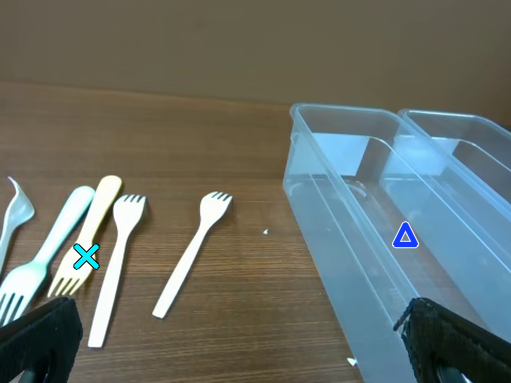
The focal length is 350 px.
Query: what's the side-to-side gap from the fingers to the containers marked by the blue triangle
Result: right 175 millimeters
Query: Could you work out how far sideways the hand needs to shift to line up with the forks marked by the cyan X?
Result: left 131 millimeters
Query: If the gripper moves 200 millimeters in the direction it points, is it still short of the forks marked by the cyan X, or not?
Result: no
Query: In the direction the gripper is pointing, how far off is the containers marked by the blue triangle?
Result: 249 millimeters
